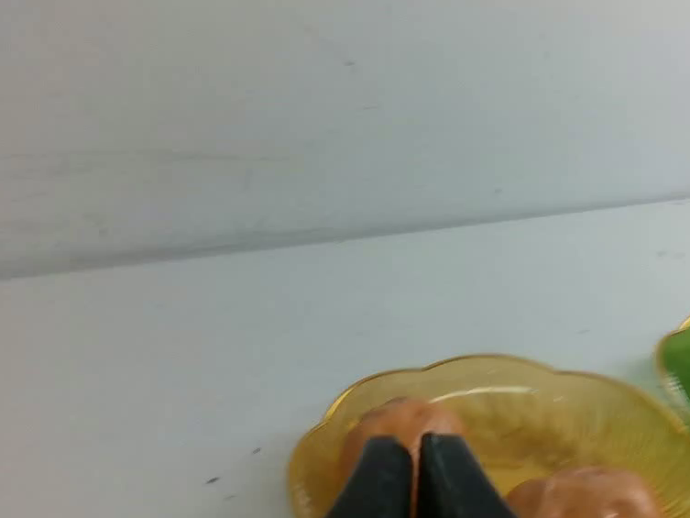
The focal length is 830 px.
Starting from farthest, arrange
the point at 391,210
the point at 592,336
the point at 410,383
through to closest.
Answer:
1. the point at 391,210
2. the point at 592,336
3. the point at 410,383

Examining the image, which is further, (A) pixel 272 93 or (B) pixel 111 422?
(A) pixel 272 93

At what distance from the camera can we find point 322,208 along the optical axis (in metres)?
0.835

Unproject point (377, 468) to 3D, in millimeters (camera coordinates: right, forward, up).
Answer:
(4, 102, -26)

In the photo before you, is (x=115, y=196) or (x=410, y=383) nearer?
(x=410, y=383)

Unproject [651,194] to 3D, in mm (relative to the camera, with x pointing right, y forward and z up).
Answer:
(359, 955, 75)

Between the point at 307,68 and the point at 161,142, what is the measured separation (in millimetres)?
147

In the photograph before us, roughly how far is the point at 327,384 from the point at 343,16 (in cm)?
33.5

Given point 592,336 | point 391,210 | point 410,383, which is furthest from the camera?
point 391,210

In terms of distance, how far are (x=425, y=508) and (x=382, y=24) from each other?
0.710 meters

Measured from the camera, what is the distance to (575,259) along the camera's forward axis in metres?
0.838

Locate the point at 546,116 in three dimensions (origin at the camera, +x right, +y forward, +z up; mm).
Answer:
(211, 860, 149)

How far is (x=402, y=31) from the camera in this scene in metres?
0.773

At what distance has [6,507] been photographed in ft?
1.699

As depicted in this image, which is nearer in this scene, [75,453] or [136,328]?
[75,453]

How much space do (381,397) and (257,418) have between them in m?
0.101

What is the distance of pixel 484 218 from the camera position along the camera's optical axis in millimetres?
899

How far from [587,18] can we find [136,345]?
20.97 inches

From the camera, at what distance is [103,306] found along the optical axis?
2.429ft

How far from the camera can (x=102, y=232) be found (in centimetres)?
78.3

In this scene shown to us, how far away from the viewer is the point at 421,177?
2.788 ft

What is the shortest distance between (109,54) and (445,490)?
0.680 meters

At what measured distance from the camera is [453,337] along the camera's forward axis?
2.286 feet
